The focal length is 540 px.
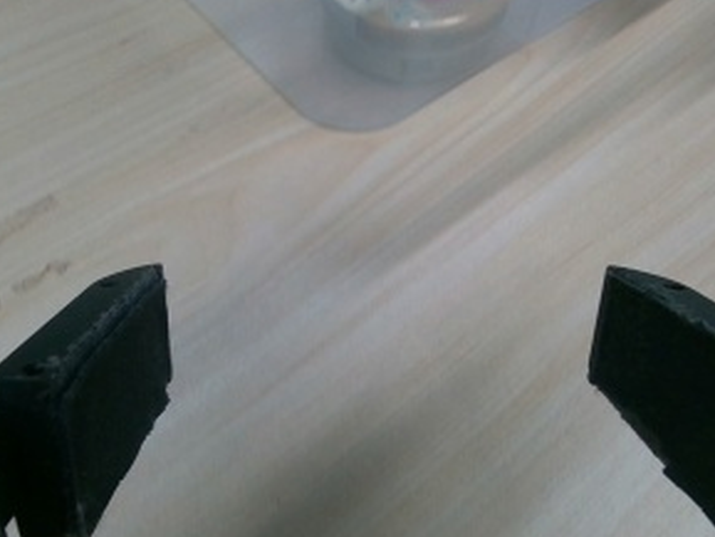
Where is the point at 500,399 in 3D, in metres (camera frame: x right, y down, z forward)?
(0.040, 0.037, 0.154)

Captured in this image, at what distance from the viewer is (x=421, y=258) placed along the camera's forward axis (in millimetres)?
174

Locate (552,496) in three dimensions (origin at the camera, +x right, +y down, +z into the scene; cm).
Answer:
(5.1, 6.0, 14.4)

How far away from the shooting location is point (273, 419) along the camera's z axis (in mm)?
150

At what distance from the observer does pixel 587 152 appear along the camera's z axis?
0.642 ft

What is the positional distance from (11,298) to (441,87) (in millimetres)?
168

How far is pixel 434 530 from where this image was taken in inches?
5.47

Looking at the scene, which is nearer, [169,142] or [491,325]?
[491,325]

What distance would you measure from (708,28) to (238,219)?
21.0 cm

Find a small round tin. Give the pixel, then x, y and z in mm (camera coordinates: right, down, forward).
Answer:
(416, 11), at (21, -92, 191)

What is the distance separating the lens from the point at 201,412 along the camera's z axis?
0.493 feet

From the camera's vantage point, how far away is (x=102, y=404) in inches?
2.83

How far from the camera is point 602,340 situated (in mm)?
97

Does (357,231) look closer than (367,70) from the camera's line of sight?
Yes

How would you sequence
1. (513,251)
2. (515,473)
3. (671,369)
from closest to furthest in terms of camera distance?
(671,369), (515,473), (513,251)

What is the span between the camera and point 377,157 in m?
0.192

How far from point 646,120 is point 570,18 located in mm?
59
